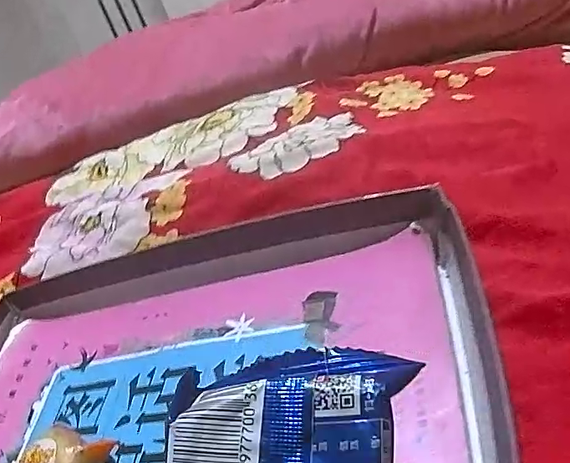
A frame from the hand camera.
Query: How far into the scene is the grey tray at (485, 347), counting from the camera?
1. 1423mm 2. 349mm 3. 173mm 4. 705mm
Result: 3
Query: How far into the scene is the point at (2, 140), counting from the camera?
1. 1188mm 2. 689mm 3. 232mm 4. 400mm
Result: 2
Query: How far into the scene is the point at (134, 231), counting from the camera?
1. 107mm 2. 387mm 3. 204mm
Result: 2
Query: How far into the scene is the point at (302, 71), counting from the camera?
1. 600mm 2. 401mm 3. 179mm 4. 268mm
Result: 1
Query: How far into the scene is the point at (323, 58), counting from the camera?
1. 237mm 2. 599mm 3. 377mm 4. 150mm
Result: 2
